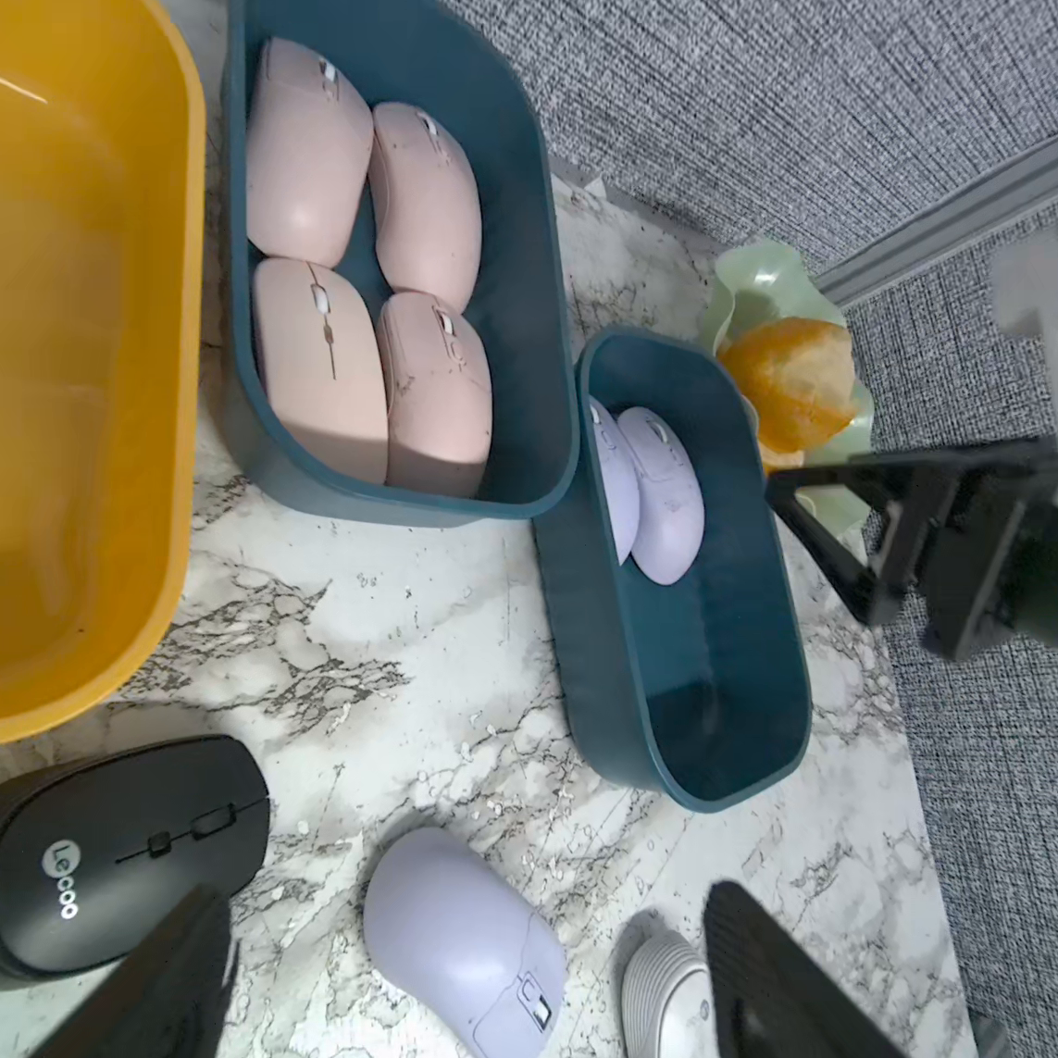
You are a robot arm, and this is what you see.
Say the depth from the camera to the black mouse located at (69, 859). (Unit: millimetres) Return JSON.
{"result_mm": 178}
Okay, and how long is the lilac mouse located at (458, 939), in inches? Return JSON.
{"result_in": 3.9}
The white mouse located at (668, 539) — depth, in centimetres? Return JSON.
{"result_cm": 37.0}
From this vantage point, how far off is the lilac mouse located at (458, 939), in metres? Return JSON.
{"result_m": 0.241}
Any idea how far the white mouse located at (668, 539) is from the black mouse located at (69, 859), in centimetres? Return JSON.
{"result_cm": 31.9}
